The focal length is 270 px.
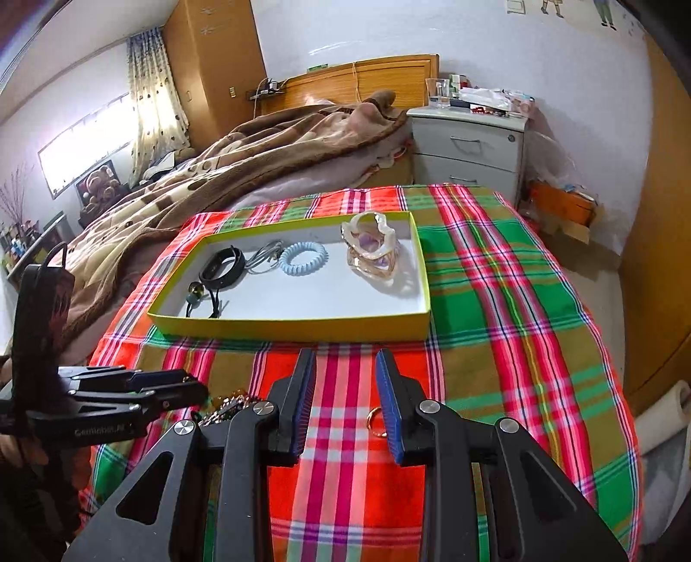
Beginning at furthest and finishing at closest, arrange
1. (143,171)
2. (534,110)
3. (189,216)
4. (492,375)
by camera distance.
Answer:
(143,171), (534,110), (189,216), (492,375)

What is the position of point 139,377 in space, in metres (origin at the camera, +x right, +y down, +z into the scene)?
(-0.167, 0.071, 0.161)

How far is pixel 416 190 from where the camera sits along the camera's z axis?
1.255 feet

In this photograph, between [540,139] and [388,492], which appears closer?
[388,492]

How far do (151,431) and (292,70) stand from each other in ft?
6.982

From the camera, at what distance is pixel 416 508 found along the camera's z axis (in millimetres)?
111

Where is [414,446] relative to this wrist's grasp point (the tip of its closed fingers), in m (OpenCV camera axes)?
(0.018, 0.006, -0.067)

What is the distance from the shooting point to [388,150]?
0.816 m

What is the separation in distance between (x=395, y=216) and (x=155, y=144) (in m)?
2.619

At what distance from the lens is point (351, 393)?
0.176 metres

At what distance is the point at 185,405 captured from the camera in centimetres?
14.9

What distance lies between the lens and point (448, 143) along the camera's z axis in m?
0.727

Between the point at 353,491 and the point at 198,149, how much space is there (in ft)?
8.709

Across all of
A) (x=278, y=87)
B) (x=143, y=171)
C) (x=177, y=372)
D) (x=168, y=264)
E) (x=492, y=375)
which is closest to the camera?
(x=492, y=375)

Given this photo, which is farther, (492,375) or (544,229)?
(544,229)

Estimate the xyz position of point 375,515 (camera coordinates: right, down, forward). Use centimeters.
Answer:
(1.8, 13.0, 11.2)

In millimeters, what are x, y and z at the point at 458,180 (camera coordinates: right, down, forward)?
(391, -373, 794)

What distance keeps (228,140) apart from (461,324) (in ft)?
4.755

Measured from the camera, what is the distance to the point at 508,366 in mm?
164

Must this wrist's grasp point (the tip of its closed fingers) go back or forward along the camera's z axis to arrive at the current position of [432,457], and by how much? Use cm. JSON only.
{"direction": "back", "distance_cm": 7.1}

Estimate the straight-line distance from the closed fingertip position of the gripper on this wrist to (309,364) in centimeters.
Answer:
3.0

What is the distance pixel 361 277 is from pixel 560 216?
1010mm

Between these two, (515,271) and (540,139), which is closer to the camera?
(515,271)

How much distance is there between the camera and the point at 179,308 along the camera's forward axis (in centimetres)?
27.1

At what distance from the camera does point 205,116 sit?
1.539 m

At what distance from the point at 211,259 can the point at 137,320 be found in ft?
0.443

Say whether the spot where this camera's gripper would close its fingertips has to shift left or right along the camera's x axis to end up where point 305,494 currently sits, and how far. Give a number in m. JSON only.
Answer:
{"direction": "left", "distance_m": 0.025}
